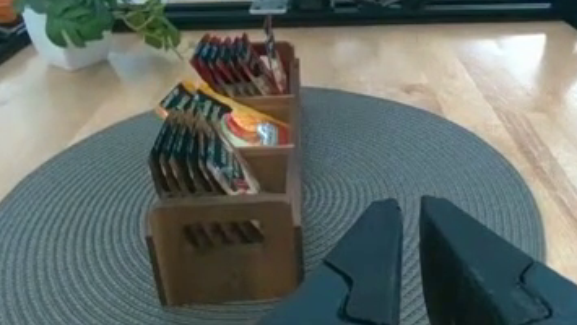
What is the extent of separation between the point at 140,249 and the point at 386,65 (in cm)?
34.3

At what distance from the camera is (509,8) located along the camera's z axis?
0.697 metres

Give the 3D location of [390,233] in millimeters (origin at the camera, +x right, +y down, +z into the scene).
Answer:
(17, 11, 86)

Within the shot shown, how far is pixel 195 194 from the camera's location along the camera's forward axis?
0.279 meters

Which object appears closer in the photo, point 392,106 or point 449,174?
point 449,174

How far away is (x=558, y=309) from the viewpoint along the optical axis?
0.059 meters

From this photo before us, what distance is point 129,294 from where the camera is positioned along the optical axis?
316 millimetres

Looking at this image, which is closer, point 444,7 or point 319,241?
point 319,241

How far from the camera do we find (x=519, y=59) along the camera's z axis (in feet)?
1.850

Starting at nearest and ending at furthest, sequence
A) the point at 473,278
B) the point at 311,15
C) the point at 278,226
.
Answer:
the point at 473,278, the point at 278,226, the point at 311,15

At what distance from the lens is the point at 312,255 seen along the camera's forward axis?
0.328 m

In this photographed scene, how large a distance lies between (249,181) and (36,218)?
0.164 meters

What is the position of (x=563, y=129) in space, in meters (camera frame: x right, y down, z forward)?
(0.237, -0.028, 0.428)

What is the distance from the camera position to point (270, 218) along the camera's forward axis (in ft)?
0.903

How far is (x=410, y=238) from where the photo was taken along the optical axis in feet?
1.096

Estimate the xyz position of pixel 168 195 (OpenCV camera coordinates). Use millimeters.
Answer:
(-60, 16, 279)

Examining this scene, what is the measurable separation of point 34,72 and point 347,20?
0.382 metres

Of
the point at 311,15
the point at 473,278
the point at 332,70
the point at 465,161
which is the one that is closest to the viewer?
the point at 473,278

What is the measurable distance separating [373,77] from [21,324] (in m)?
0.378

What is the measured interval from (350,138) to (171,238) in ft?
0.663

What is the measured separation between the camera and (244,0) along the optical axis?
2.526ft

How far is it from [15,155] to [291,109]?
9.11 inches

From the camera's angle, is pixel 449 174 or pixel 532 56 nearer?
pixel 449 174
